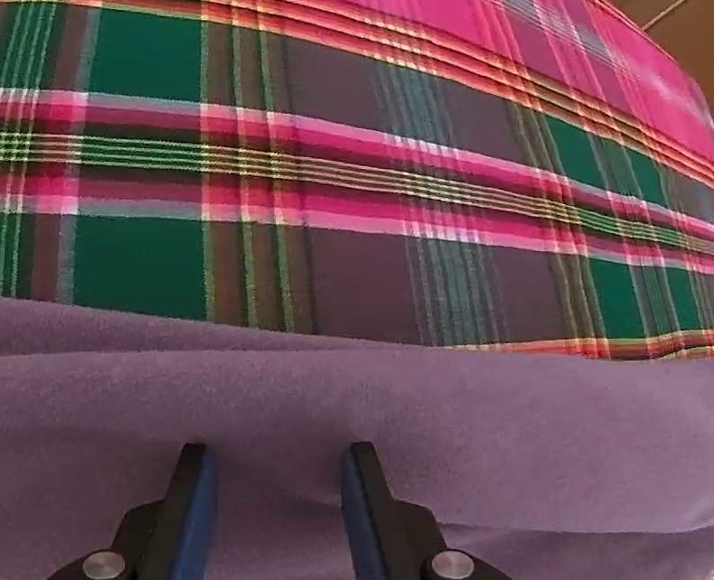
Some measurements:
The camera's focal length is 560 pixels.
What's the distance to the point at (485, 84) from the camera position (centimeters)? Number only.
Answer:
23.5
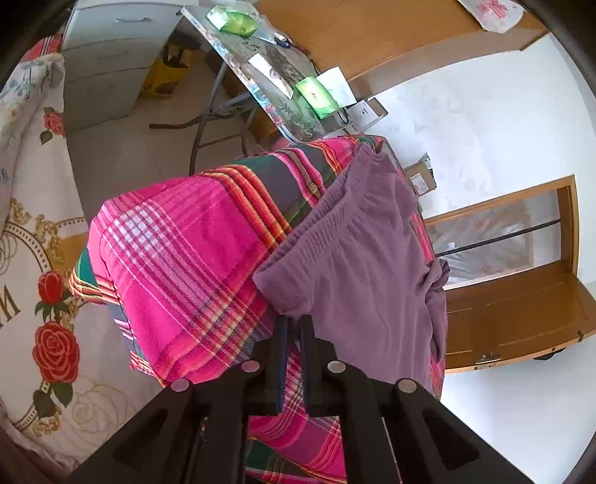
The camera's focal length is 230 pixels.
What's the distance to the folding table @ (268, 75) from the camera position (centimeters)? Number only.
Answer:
41.3
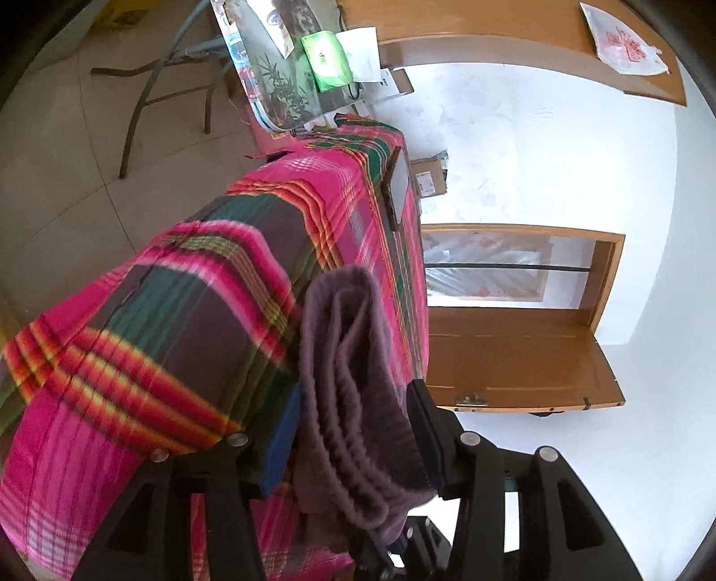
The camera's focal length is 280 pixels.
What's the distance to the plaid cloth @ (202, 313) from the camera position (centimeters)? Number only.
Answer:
9.0
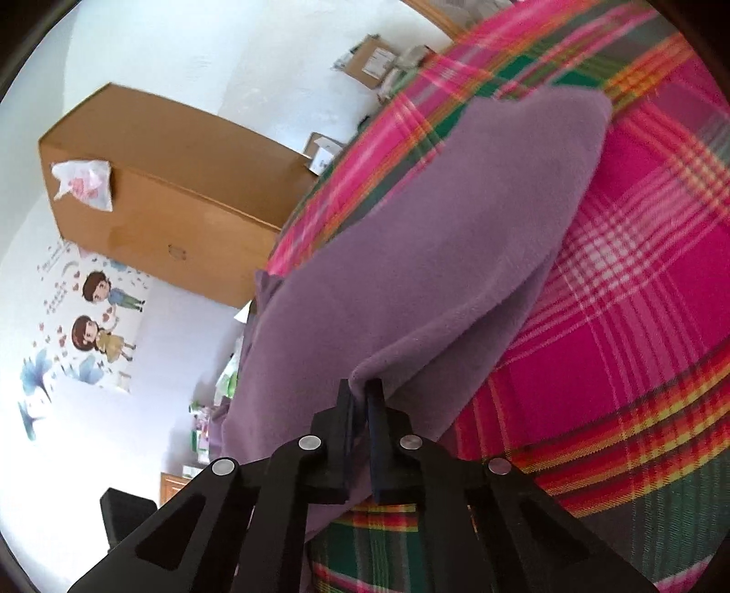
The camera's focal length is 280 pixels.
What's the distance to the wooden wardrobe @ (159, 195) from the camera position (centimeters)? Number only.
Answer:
84.2
